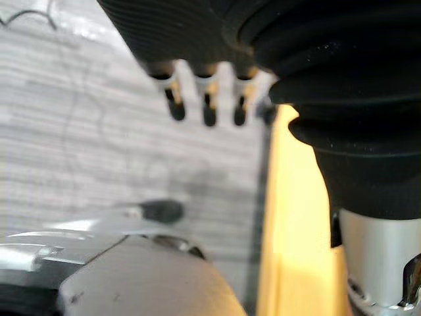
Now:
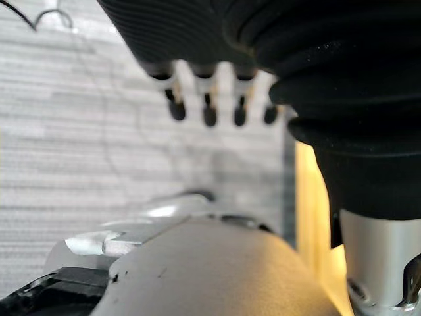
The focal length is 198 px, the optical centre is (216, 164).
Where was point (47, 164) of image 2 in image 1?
[6, 153]
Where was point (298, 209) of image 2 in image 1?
[266, 227]
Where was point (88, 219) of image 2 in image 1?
[40, 218]
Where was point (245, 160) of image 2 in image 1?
[219, 174]
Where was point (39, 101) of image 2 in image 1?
[11, 87]
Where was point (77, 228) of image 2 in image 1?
[25, 226]
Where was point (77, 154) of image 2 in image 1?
[41, 146]
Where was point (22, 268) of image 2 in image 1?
out of view
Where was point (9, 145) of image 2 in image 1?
out of view
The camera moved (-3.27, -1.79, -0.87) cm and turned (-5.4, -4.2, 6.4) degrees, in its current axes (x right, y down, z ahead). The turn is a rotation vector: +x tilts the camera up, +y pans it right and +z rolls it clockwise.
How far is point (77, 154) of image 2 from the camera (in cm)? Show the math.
Same point in image 1: (41, 146)
Lens distortion: small
Without the rotation = (41, 146) rotated by (5.4, 4.2, -6.4) degrees = (62, 147)
Disparity in x = 62 - 77 = -15 px
Pixels from centre = 62 - 216 = -154 px
Depth = (focal length · move right - pixels from centre · move ahead) / disparity = (198 · (-3.27) - (-154) · (-0.87)) / (-15) = (-647.46 - 133.98) / (-15) = -781.44 / (-15) = 52.1 cm
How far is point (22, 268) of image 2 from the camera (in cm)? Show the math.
Same point in image 1: out of view, so can't triangulate
Depth by eye ≈ 46.5 cm
